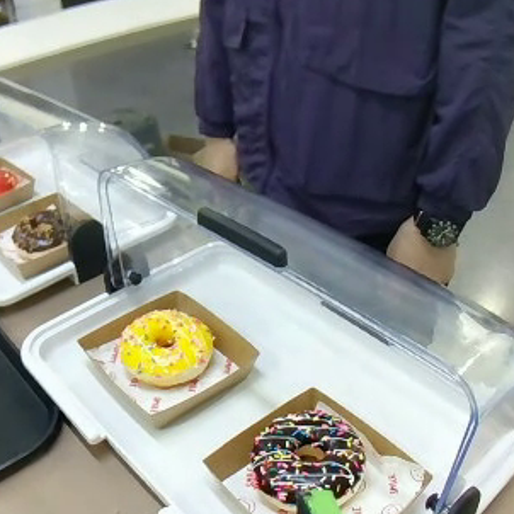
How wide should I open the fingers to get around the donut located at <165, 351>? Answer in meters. 0.091 m.
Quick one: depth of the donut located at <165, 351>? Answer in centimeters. 59.9 cm.
